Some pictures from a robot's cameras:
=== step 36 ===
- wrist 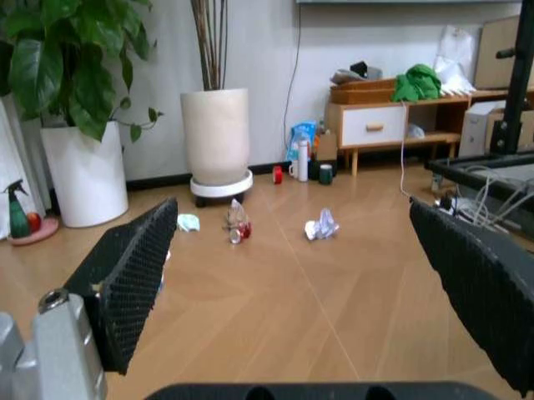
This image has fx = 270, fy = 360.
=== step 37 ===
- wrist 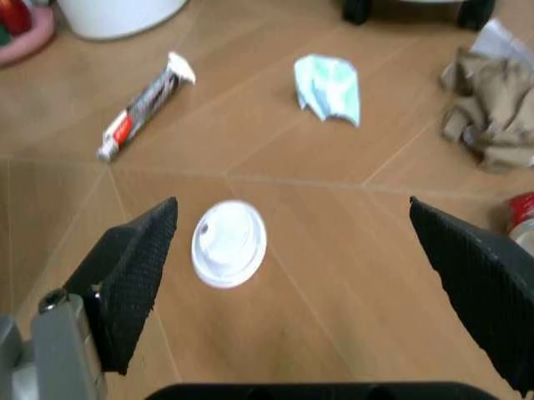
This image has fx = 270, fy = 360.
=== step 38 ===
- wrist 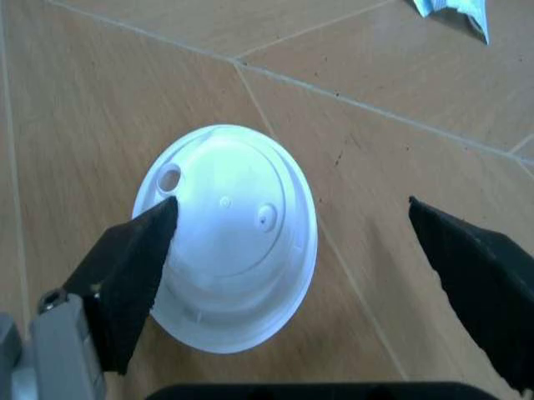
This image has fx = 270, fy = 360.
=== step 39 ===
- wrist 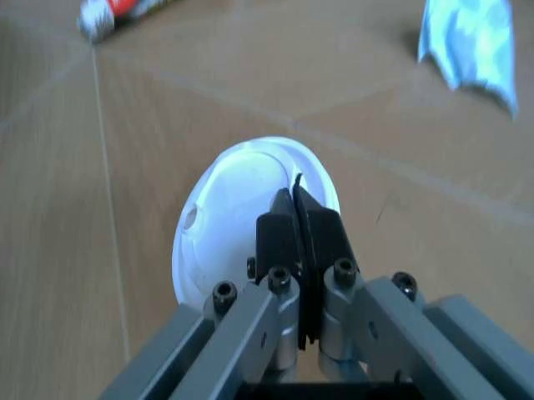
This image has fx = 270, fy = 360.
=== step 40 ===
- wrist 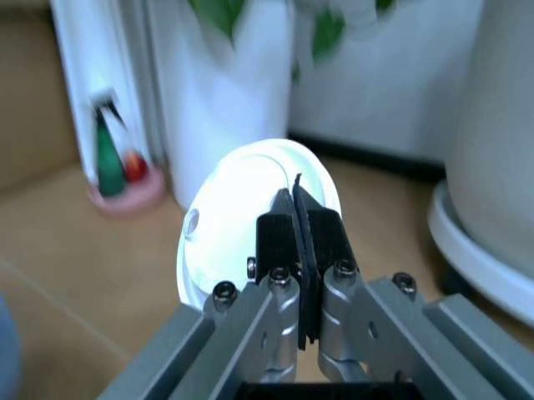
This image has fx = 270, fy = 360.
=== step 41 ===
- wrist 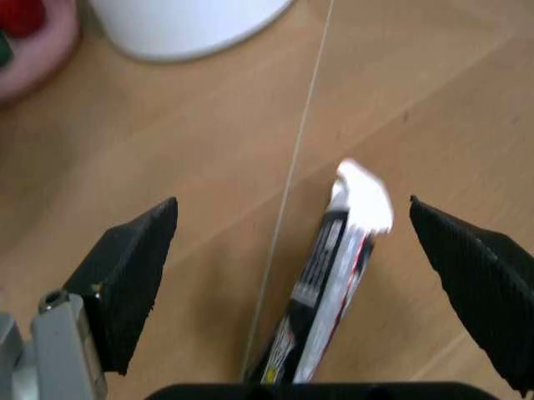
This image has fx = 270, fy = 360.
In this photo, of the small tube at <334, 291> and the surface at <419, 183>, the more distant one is the surface at <419, 183>.
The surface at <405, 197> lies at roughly 0.23m from the camera.
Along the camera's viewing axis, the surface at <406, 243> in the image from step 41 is 0.21m out.
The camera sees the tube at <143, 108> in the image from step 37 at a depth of 0.47m.
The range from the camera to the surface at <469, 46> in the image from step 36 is 2.27m.
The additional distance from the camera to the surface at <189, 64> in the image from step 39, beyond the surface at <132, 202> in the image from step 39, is 0.08m.
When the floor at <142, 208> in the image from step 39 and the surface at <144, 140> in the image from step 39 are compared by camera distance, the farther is the surface at <144, 140> in the image from step 39.
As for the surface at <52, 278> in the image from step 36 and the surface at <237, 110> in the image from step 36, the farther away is the surface at <237, 110> in the image from step 36.
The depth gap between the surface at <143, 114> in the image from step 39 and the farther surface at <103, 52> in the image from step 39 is 0.04m.
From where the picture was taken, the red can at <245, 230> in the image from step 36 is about 1.27m away.
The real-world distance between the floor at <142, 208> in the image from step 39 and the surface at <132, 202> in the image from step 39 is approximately 0.01m.
